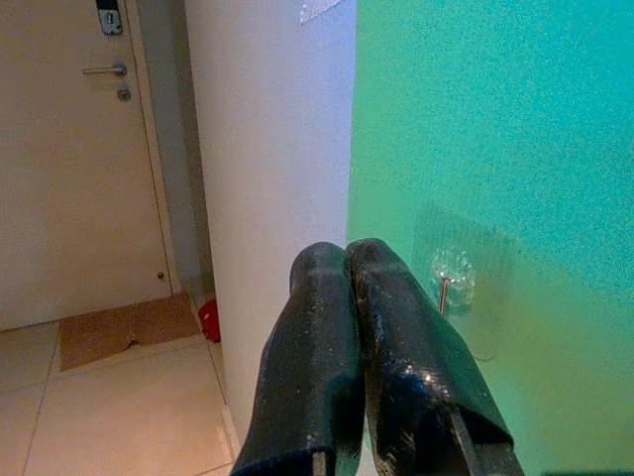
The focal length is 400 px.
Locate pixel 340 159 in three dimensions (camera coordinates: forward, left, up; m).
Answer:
(0.245, -0.014, 0.045)

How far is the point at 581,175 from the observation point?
0.350ft

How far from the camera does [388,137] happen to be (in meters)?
0.191

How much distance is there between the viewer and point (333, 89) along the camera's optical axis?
240 millimetres

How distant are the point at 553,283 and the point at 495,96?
0.061m

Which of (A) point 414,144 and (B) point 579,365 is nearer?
(B) point 579,365

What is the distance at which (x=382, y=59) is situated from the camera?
0.611ft

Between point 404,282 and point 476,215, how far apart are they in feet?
0.265

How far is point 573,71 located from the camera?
0.344ft

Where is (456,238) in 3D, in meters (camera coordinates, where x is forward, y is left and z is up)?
(0.156, -0.054, -0.002)

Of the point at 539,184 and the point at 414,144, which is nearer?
the point at 539,184

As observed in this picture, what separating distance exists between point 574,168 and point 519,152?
0.018 m

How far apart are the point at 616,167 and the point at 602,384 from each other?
5.9 centimetres

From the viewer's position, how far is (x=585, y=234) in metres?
0.108

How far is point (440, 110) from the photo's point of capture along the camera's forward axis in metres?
0.154

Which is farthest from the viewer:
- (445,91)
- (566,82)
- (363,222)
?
(363,222)

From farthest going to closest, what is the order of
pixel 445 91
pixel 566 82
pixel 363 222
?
pixel 363 222
pixel 445 91
pixel 566 82

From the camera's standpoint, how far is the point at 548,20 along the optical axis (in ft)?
0.357

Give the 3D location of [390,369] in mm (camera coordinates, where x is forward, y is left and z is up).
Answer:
(62, -11, -21)

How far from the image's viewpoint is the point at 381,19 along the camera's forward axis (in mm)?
181

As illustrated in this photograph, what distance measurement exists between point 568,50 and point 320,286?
0.093m

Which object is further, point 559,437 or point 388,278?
point 559,437

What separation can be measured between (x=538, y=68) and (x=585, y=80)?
15mm
